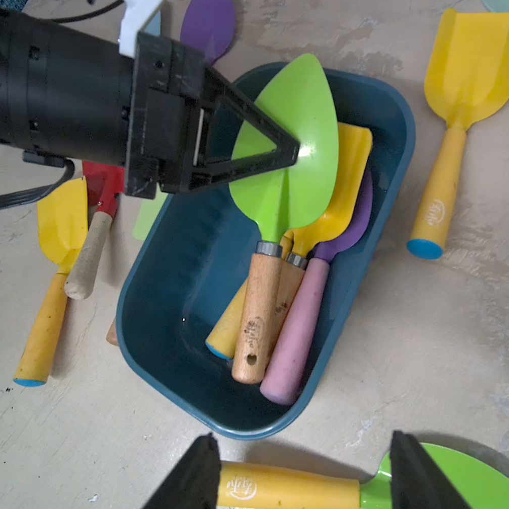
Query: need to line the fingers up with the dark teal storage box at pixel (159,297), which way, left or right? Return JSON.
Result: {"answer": "left"}
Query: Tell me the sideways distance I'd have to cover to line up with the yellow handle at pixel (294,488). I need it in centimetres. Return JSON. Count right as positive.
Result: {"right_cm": -0.6}
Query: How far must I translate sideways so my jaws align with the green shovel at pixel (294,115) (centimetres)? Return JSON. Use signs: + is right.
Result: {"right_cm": -0.6}
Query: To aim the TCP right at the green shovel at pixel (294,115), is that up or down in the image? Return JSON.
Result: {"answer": "up"}
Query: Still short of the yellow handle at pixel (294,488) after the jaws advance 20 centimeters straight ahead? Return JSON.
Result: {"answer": false}
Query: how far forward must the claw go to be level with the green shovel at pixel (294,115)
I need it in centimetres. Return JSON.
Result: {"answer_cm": 17.8}
